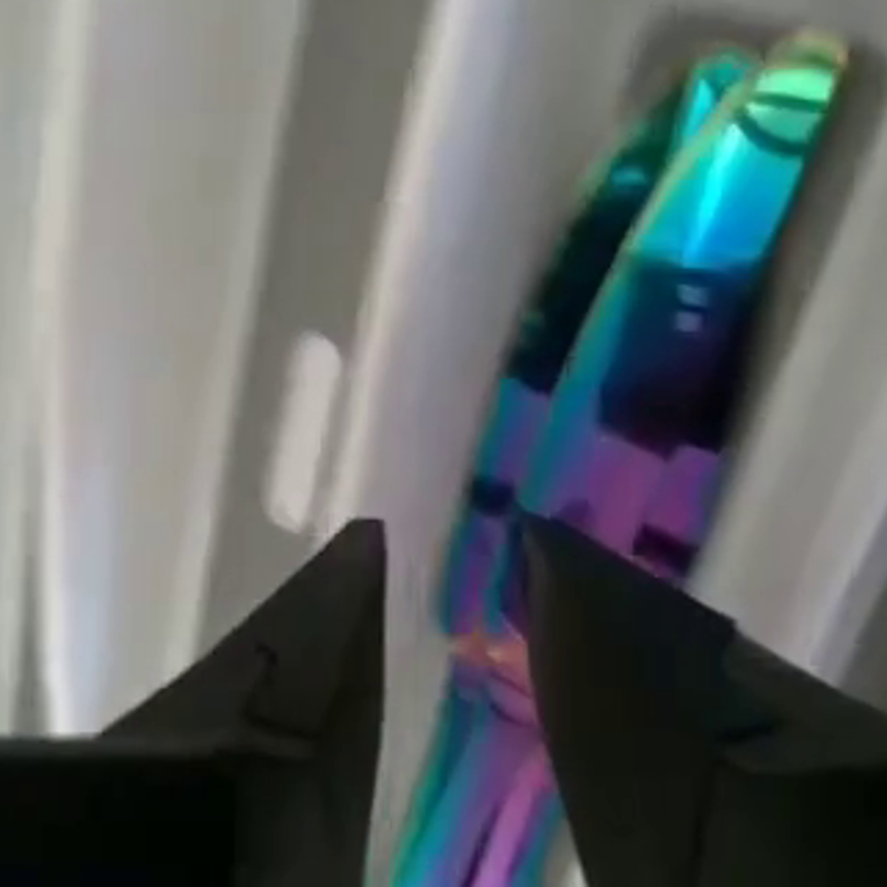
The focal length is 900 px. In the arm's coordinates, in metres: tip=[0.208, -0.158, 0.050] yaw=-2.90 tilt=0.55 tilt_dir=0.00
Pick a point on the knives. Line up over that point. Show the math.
Knives: pixel (659, 366)
Spot straight below the gripper: (539, 484)
Error right in the image ≈ 0.015 m
Error up in the image ≈ 0.018 m
Image right, in the arm's axes = (cos(yaw), sin(yaw)) = (cos(-2.90), sin(-2.90)) = (-0.971, -0.239)
Image up, in the arm's axes = (-sin(yaw), cos(yaw)) = (0.239, -0.971)
Move = error right × image right + error up × image up = 0.015 × (-0.971, -0.239) + 0.018 × (0.239, -0.971) = (-0.010, -0.021) m
Target = tip + move = (0.208, -0.158) + (-0.010, -0.021) = (0.198, -0.179) m
Length of the move = √((-0.010)² + (-0.021)²) = 0.023 m
Lined up to begin with (within 0.02 m)? 0.023 ≥ 0.02, so no
